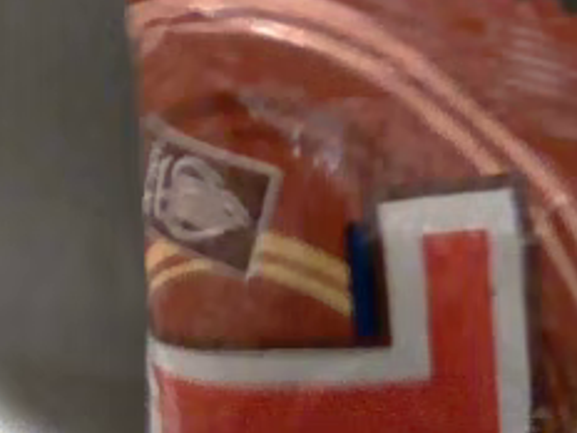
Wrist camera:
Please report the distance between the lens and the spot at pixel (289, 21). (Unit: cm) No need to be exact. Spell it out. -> Seven centimetres.
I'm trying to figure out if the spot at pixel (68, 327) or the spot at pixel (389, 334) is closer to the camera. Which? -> The spot at pixel (389, 334).
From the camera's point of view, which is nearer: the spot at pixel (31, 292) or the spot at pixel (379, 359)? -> The spot at pixel (379, 359).
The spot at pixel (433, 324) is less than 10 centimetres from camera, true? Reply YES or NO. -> YES.
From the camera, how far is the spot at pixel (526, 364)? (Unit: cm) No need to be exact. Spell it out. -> Seven centimetres.
